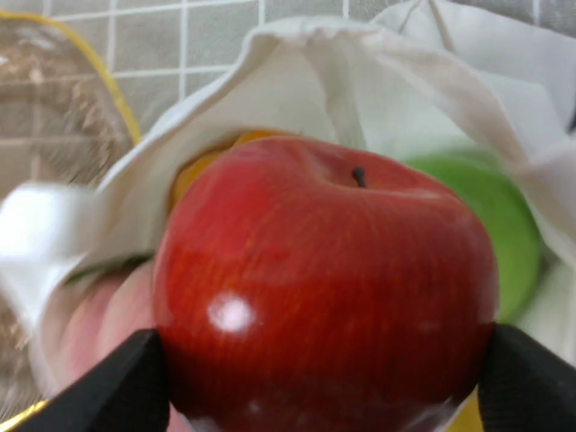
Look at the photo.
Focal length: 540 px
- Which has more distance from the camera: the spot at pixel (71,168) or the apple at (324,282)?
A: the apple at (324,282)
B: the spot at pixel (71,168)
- B: the spot at pixel (71,168)
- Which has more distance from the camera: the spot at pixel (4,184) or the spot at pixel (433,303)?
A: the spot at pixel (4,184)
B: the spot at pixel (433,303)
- A: the spot at pixel (4,184)
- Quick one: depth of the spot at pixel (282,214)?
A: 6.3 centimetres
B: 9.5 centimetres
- B: 9.5 centimetres
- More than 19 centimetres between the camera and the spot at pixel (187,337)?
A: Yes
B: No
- B: No
